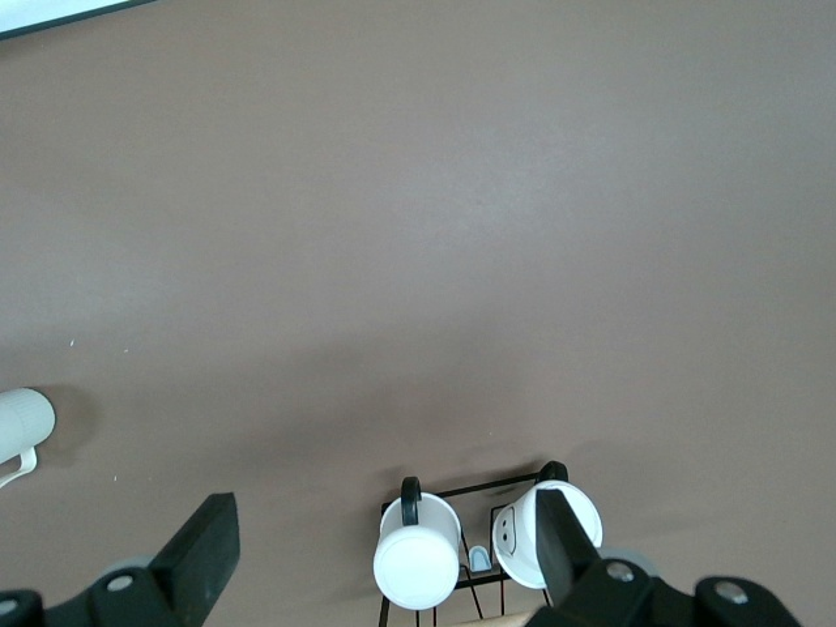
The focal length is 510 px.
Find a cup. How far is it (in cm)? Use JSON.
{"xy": [28, 414], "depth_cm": 61.4}
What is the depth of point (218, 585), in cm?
13.6
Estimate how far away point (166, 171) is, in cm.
60.7
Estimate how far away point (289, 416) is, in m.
0.64
